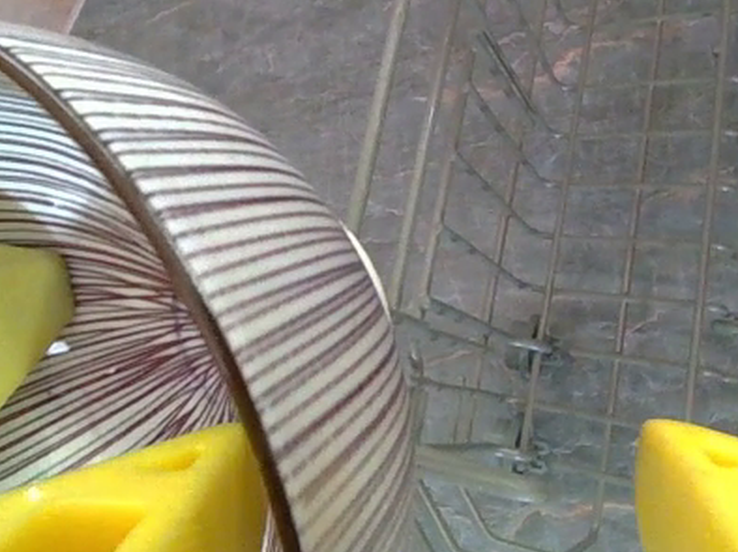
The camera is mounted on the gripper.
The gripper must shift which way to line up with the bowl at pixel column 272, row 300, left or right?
Left.
